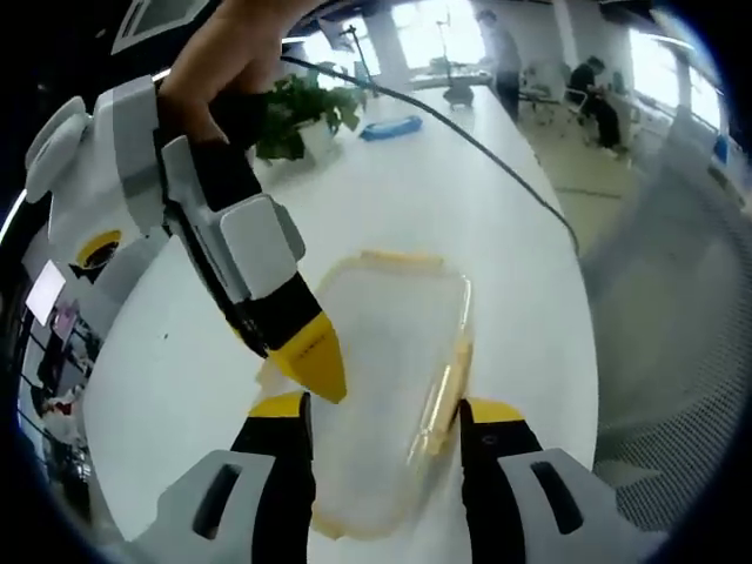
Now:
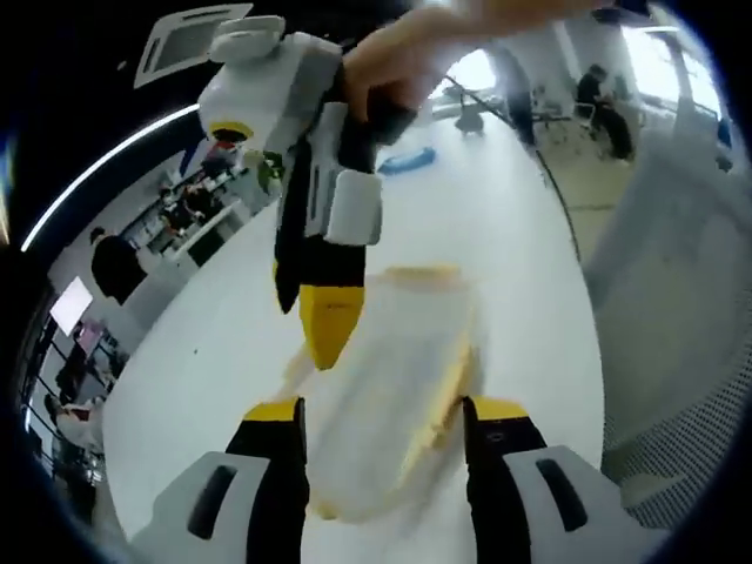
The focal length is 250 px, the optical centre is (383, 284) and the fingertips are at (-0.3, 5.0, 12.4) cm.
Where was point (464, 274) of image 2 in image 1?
[453, 260]
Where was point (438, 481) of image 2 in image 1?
[438, 484]
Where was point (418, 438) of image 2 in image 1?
[422, 445]
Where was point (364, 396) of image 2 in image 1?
[354, 396]
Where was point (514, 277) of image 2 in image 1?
[508, 267]
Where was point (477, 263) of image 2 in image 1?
[467, 248]
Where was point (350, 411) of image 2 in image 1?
[341, 413]
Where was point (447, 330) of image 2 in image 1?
[437, 323]
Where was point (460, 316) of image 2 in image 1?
[451, 308]
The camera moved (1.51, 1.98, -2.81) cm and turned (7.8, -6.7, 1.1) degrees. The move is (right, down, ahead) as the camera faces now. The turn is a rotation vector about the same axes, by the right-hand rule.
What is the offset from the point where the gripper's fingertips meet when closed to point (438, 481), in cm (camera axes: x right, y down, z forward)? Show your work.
In image 1: (438, 484)
Lens distortion: too large to triangulate
Depth by eye ~ 14.2 cm
Right of the camera ~ 4.2 cm
Down from the camera ~ 14.9 cm
Offset = (right, down, depth) - fingertips = (4.2, 14.9, 14.2) - (-0.3, 5.0, 12.4) = (4.5, 9.9, 1.8) cm
Between the fingers? no
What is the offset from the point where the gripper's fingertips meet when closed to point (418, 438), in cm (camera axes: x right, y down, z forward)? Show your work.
In image 1: (422, 445)
Lens distortion: noticeable, but triangulation still works here
Without the rotation = (422, 445) rotated by (-7.8, 6.7, -1.1) degrees = (463, 503)
Parallax in y = 503 - 438 = 65 px
Pixels from centre = 503 - 284 = 219 px
Depth = (focal length * move down - pixels from centre * move ahead) / parallax = (250 * 1.98 - 219 * (-2.81)) / 65 = (495 - (-615.39)) / 65 = 1110.39 / 65 = 17.1 cm
Right of the camera ~ 2.8 cm
Down from the camera ~ 12.3 cm
Offset = (right, down, depth) - fingertips = (2.8, 12.3, 17.1) - (-0.3, 5.0, 12.4) = (3.1, 7.3, 4.7) cm
Between the fingers? no
